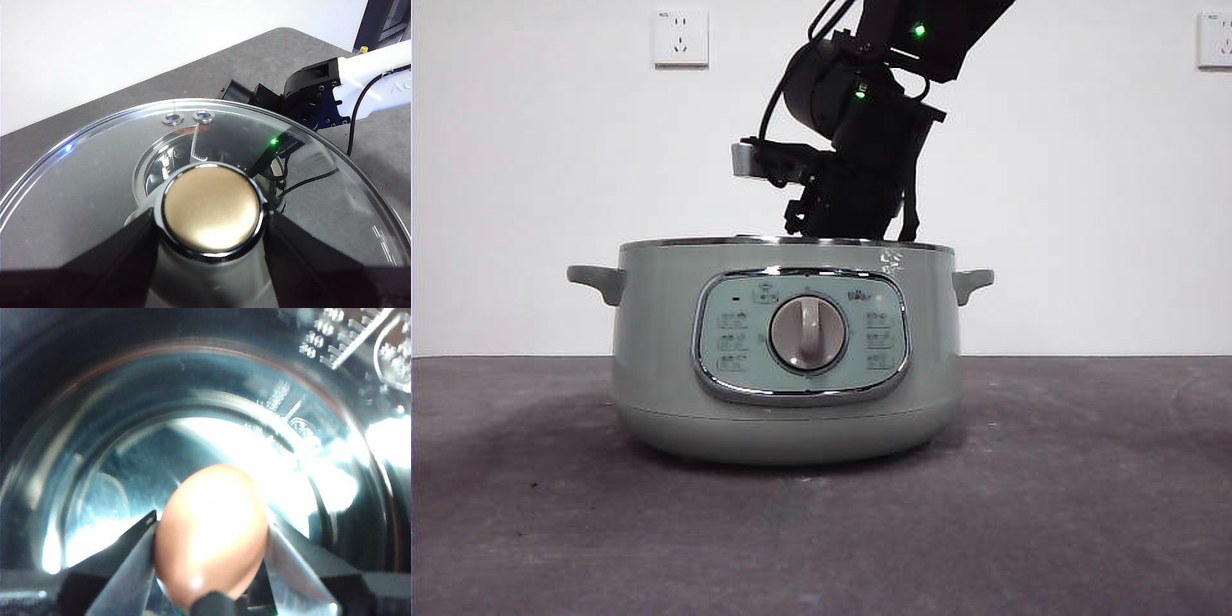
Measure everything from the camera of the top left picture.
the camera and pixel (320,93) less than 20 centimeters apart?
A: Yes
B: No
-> B
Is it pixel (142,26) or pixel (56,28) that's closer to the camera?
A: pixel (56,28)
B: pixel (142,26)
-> A
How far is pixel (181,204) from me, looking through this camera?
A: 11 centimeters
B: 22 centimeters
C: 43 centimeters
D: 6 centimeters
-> A
